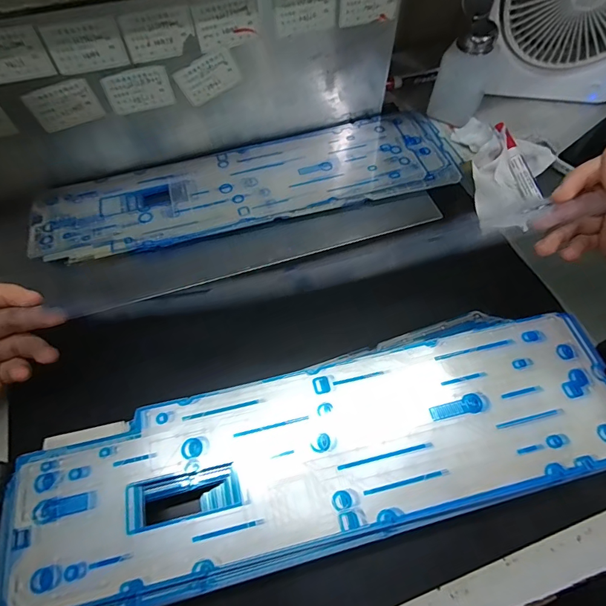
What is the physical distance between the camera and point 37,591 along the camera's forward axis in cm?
23.7

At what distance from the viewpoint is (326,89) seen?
450 mm

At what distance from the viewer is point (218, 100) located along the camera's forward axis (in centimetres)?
42.3

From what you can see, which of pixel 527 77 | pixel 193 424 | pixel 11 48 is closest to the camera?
pixel 193 424

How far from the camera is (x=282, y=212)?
410mm

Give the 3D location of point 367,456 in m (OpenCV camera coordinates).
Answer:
(0.044, 0.105, 0.272)

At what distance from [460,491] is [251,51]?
41.6cm

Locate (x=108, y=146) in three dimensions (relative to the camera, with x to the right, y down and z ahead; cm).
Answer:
(-21.6, -17.4, 44.3)

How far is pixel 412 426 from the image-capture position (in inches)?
11.08

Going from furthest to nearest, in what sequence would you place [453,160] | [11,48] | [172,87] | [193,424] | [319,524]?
[453,160], [172,87], [11,48], [193,424], [319,524]

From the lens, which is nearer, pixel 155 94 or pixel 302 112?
pixel 155 94

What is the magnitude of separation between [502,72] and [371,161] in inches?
8.58

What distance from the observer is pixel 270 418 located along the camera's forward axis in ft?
0.93

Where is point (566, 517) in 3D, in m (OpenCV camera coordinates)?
(0.185, 0.151, 0.280)

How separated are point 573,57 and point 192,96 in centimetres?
45.7

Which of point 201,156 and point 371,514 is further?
point 201,156

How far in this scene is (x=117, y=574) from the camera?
0.791 ft

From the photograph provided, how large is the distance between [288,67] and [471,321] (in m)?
0.31

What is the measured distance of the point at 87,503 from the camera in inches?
10.26

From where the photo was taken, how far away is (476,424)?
281 mm

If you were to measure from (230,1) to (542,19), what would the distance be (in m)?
0.38

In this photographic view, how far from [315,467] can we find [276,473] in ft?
0.09

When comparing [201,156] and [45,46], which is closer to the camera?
[45,46]
